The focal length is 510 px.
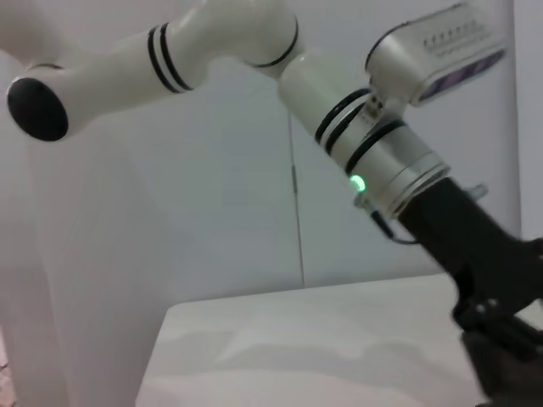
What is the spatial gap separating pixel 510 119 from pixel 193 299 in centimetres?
57.8

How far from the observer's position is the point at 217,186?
31.20 inches

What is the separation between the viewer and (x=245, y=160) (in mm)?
793

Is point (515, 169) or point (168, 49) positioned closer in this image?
point (168, 49)

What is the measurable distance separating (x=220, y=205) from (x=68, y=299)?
0.270 metres

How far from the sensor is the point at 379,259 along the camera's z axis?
2.802ft

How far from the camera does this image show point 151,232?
787 millimetres

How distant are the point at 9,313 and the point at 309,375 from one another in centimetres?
127.5

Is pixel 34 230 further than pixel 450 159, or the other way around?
pixel 34 230

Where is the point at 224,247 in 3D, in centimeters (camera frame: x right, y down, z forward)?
(-8.4, 6.6, 81.0)

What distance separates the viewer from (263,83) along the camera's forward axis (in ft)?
2.551

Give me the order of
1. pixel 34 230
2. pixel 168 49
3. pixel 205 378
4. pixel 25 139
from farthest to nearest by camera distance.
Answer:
pixel 34 230 > pixel 25 139 > pixel 205 378 > pixel 168 49

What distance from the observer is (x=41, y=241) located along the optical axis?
76.8cm

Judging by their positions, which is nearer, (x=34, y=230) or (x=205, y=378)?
(x=205, y=378)

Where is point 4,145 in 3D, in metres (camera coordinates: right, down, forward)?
(-0.747, -0.164, 1.423)

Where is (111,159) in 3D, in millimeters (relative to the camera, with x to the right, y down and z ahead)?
(-244, -67, 761)

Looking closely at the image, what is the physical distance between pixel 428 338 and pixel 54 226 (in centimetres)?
54.7

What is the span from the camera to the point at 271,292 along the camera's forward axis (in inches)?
32.82

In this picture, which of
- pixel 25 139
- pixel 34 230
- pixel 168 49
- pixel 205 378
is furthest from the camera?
pixel 34 230

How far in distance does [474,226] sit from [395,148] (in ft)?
0.265

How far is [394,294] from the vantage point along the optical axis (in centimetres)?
78.8

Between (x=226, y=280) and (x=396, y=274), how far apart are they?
0.934ft

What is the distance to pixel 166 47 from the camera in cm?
44.1
